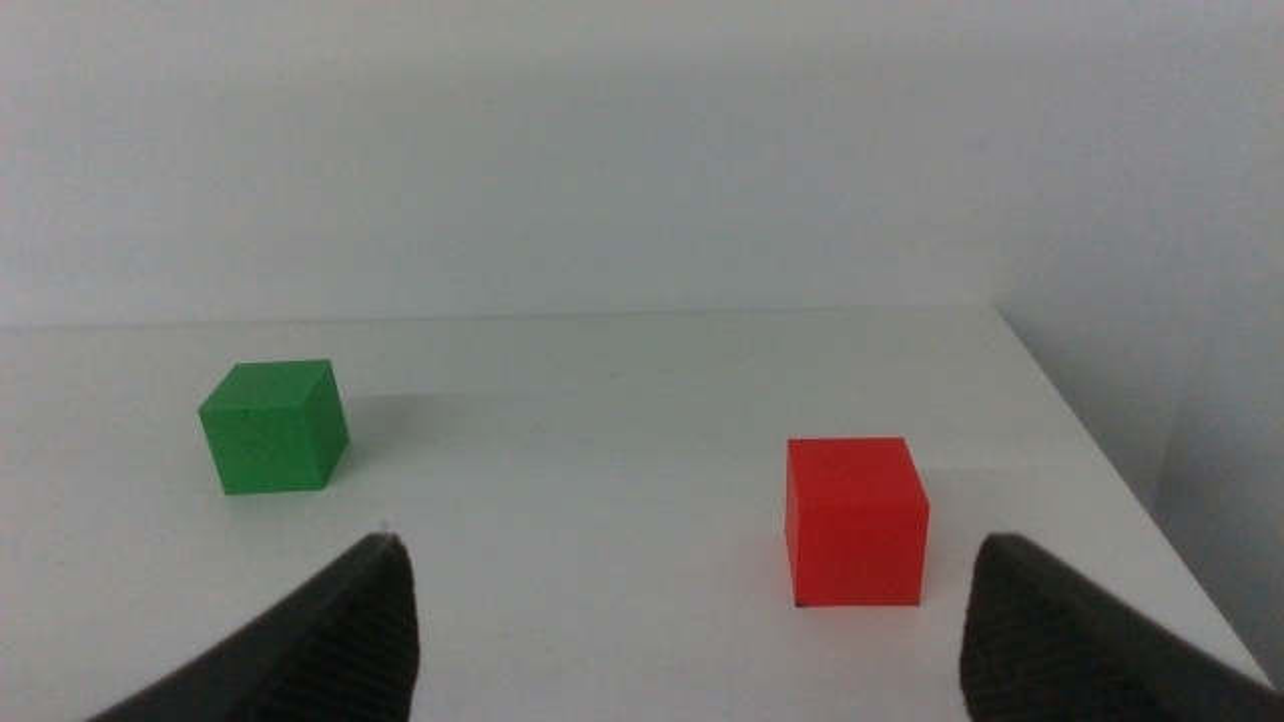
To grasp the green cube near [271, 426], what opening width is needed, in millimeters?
About 68 millimeters.
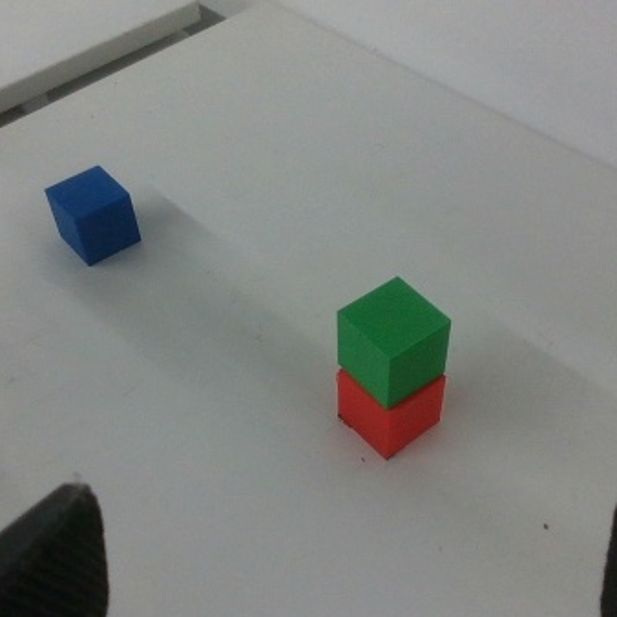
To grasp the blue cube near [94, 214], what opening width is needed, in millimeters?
About 66 millimeters.
